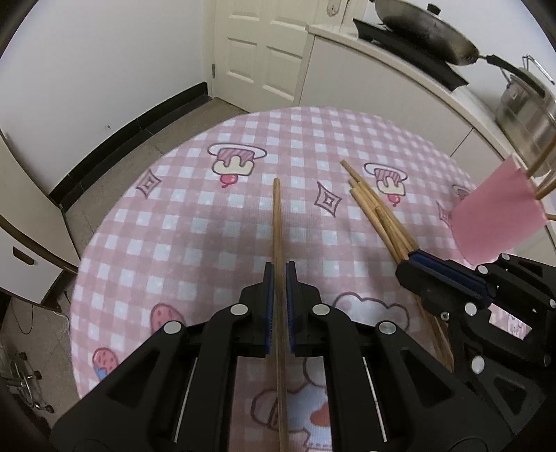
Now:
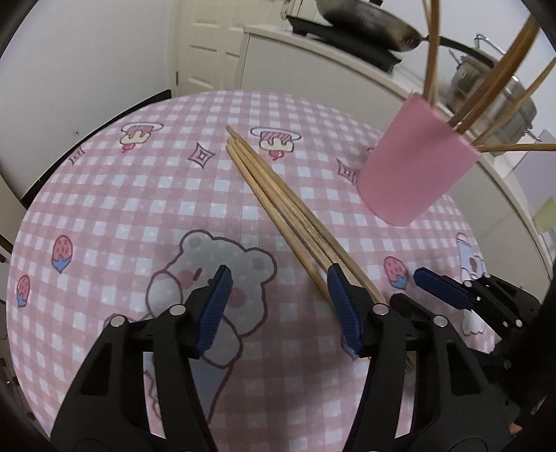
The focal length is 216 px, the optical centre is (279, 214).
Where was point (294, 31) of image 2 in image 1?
[360, 36]
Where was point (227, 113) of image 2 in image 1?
[334, 141]
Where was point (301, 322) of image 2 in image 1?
hidden
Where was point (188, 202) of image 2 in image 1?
[331, 261]
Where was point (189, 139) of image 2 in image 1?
[307, 176]
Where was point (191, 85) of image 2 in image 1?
[230, 79]
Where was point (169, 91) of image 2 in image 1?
[205, 84]
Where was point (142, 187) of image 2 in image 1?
[270, 242]
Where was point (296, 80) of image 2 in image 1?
[366, 91]
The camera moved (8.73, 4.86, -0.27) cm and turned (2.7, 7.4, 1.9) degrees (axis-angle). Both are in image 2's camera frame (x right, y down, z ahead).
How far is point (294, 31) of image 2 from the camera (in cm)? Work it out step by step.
Match in image 1: (360, 36)
Lens distortion: too large to triangulate
Depth ≈ 37.2 cm
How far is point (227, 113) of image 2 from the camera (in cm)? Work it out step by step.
Match in image 1: (334, 141)
Lens distortion: too large to triangulate
Depth ≈ 22.6 cm
